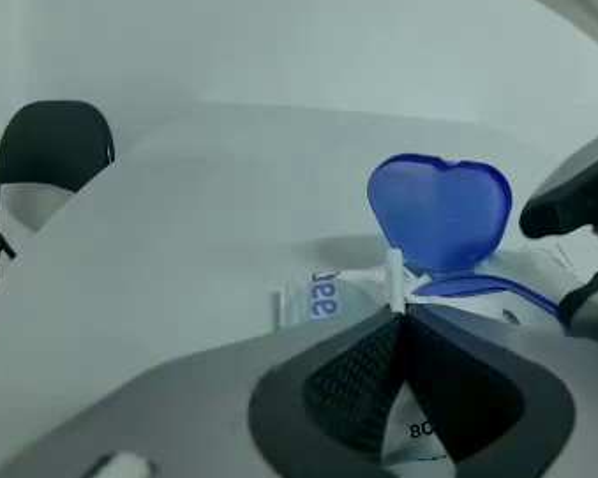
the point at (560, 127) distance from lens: 31 in.
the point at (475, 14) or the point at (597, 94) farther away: The point at (597, 94).
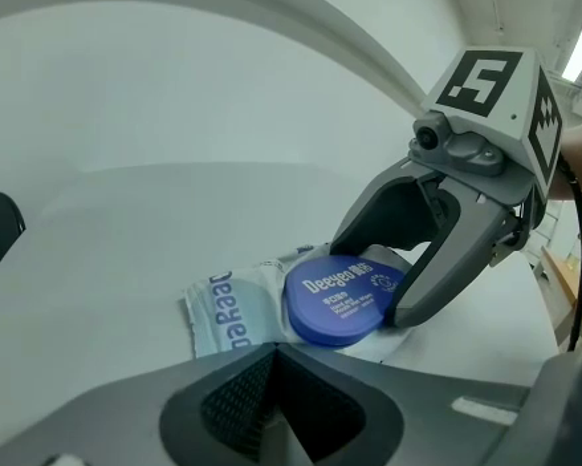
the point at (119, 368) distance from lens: 3 in.
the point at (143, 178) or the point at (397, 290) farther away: The point at (143, 178).
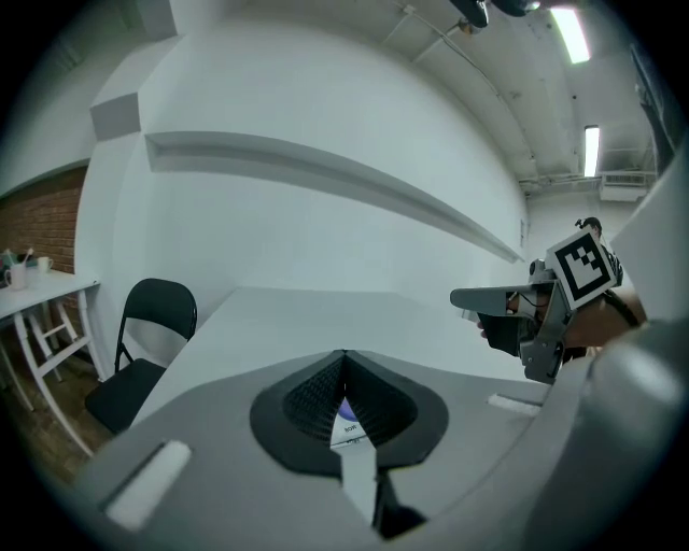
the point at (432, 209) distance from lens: 46 in.
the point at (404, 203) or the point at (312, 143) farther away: The point at (404, 203).
